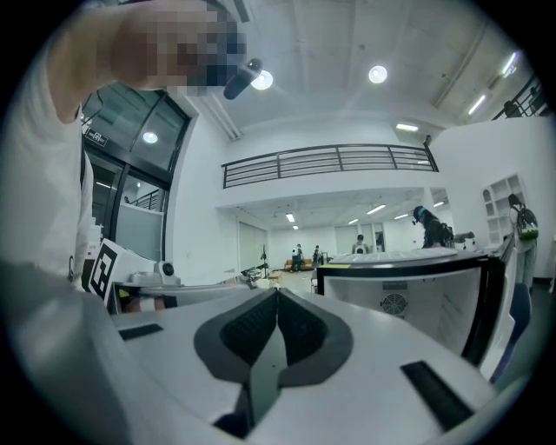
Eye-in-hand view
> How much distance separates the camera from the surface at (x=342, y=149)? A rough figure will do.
2.95 metres
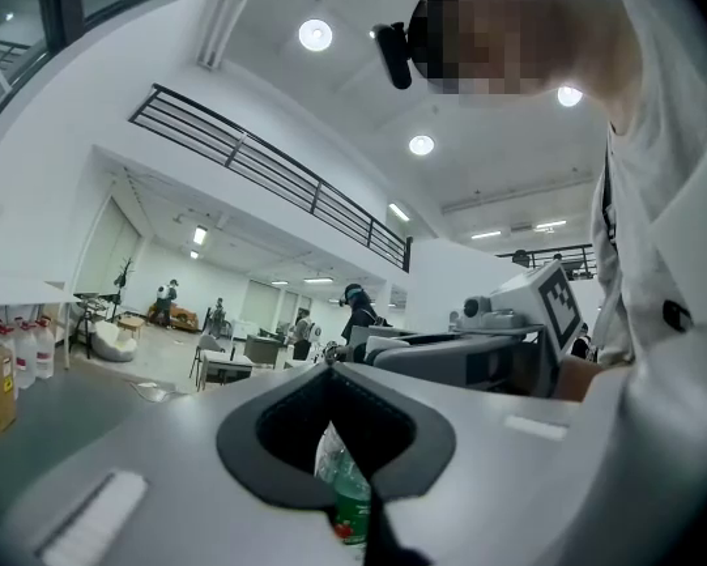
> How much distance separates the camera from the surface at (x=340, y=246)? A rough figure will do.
3.43 metres
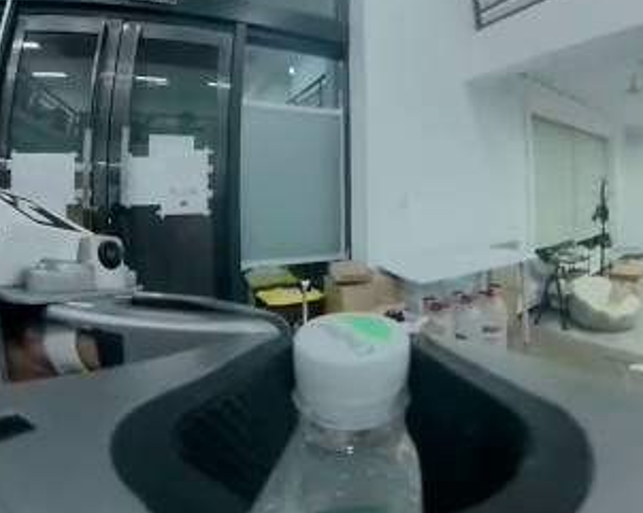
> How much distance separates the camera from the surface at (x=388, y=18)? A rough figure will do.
2.12 metres
